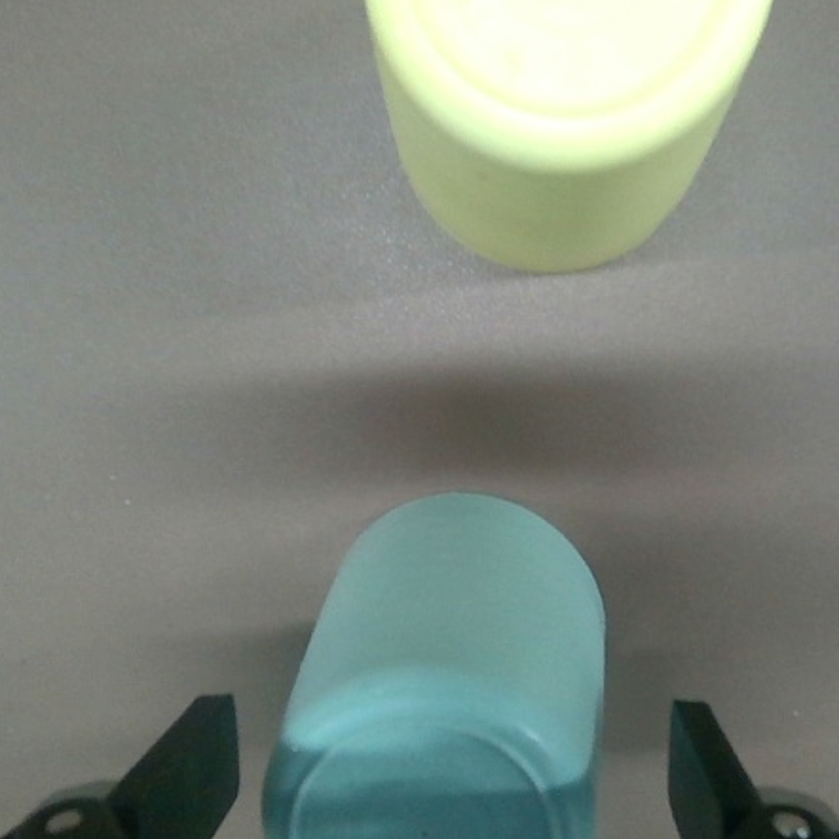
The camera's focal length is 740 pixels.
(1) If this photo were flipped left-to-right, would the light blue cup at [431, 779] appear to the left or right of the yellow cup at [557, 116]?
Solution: right
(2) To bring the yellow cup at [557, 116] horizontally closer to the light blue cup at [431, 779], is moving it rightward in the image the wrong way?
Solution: yes
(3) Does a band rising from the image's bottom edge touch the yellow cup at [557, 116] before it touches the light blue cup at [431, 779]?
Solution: no
